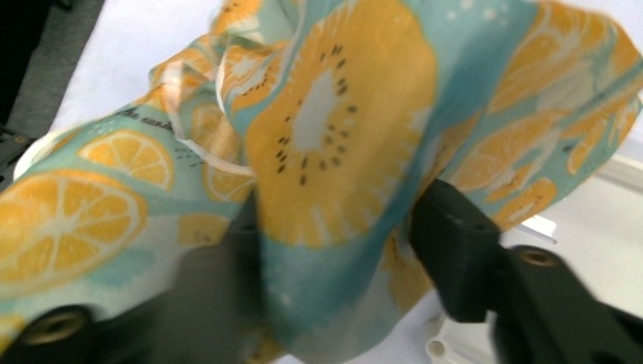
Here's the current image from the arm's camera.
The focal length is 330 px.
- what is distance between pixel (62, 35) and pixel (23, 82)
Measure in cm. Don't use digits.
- twenty-two centimetres
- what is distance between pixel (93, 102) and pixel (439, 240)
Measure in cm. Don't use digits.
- forty-two centimetres
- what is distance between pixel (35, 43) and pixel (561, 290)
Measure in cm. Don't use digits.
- one hundred sixty-five centimetres
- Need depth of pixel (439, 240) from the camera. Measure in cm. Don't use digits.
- eight centimetres
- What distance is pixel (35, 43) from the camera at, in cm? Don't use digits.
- one hundred nineteen centimetres
